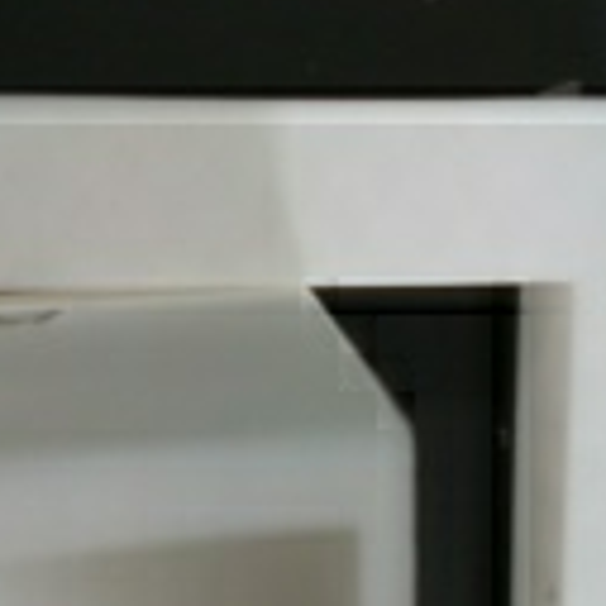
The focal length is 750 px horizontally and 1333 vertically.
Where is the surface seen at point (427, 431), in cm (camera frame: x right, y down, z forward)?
(3.0, 1.8, 18.3)

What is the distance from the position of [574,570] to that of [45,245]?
113mm

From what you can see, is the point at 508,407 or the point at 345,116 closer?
the point at 345,116

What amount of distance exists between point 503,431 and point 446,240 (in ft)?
0.15

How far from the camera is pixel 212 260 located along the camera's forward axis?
0.15 metres

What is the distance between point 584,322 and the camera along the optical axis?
0.15 metres

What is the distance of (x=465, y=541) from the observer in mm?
185

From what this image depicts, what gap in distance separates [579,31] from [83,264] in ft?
0.39

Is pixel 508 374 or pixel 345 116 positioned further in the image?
pixel 508 374

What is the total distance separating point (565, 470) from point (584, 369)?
0.48 inches

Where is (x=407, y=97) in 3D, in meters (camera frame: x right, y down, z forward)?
(0.025, -0.027, 0.179)

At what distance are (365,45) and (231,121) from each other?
0.146 feet

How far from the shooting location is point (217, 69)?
17.5 centimetres

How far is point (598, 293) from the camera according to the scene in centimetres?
15.3

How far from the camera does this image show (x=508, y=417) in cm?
18.3

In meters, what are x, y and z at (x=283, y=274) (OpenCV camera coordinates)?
(-0.004, -0.003, 0.148)

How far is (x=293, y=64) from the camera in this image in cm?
17.6

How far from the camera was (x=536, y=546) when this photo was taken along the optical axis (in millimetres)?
167

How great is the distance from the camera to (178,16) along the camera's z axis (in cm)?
17.4

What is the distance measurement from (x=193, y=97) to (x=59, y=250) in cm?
4.3
